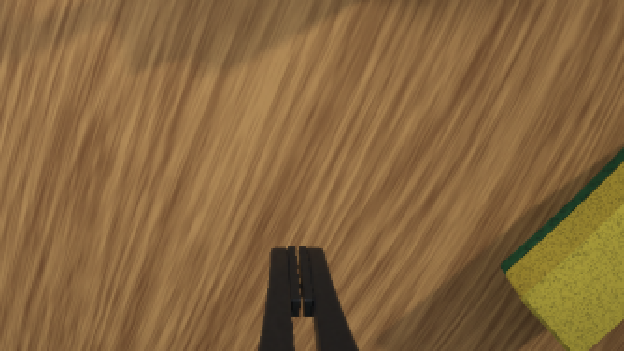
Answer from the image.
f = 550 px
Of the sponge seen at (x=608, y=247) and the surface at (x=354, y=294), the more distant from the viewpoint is the surface at (x=354, y=294).
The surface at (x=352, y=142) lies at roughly 22.0 cm from the camera.
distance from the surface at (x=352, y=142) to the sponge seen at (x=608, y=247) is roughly 12.1 cm
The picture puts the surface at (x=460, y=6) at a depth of 20.2 cm.
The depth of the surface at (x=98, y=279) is 23.6 cm.
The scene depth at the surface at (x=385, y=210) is 23.3 cm.
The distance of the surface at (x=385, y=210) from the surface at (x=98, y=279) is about 13.2 cm.
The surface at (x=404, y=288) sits 24.9 cm from the camera.
